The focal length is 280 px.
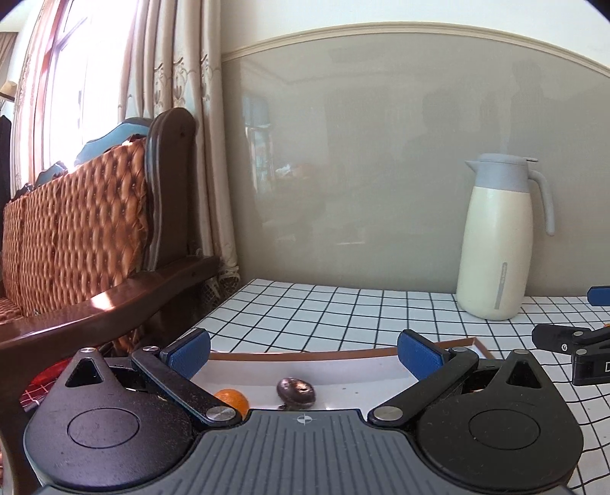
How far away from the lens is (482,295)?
0.395 meters

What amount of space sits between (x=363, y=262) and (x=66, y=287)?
785 mm

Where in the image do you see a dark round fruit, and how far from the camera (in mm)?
(296, 390), 262 mm

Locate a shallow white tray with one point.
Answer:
(343, 355)

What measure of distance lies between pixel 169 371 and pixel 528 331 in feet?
1.611

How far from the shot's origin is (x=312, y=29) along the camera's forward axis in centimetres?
47.5

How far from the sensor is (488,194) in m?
0.367

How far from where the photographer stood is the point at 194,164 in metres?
0.571

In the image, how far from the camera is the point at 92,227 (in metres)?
0.537

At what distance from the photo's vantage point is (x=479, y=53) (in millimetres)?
374

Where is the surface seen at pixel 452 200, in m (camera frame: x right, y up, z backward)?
(0.286, 0.119, -0.491)

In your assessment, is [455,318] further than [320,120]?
No

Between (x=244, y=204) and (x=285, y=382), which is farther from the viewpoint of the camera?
(x=244, y=204)

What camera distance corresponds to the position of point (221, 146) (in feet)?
1.889

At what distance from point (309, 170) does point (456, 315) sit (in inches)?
15.71

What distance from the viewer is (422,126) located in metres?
0.470

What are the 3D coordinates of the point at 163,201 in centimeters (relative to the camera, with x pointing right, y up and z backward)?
(-27.5, 12.0, -50.0)

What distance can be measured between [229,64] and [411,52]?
1.353ft

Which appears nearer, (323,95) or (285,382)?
(285,382)
